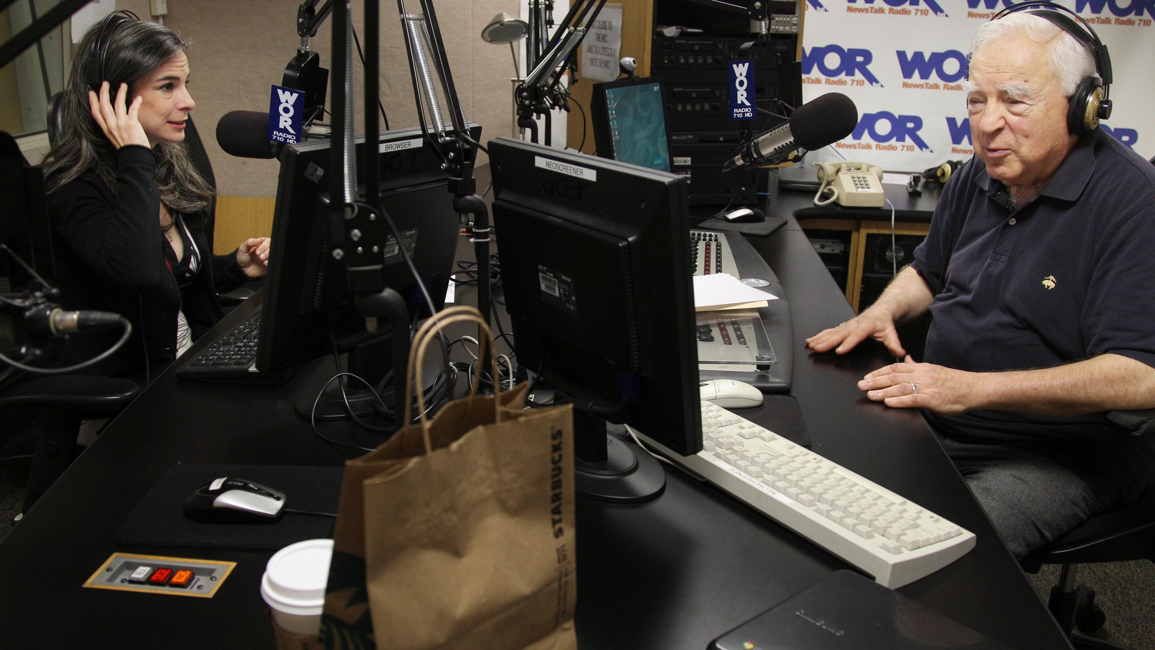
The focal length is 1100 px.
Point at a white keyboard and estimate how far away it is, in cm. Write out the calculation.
Position in the image: (824, 501)
Edges: (639, 434), (953, 561)
Span in pixels = sqrt((953 - 639)^2 + (561 - 434)^2) = 339 px
Physical span ≈ 34.3 cm
Distance = focal length * physical span / span in pixels = 1100 * 34.3 / 339 = 111.3 cm
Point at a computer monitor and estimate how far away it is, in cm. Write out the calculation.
Position in the image: (603, 301)
Edges: (561, 151), (652, 492)
Span in pixels = sqrt((652 - 561)^2 + (492 - 151)^2) = 353 px
Physical span ≈ 35.9 cm
Distance = focal length * physical span / span in pixels = 1100 * 35.9 / 353 = 111.9 cm
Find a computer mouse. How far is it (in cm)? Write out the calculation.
Position in the image: (234, 503)
Edges: (185, 502), (284, 503)
Span in pixels = sqrt((284 - 185)^2 + (503 - 502)^2) = 99 px
Physical span ≈ 10.1 cm
Distance = focal length * physical span / span in pixels = 1100 * 10.1 / 99 = 112.2 cm
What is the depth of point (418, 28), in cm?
130.2
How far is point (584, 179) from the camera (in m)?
1.096
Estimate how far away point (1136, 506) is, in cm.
149.2
